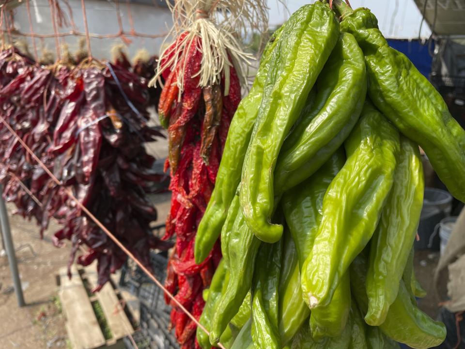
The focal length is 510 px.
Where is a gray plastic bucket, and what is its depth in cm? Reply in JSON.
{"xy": [432, 217], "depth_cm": 281.3}
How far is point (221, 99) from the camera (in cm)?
125.3
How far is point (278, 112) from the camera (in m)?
0.951
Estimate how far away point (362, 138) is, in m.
0.953
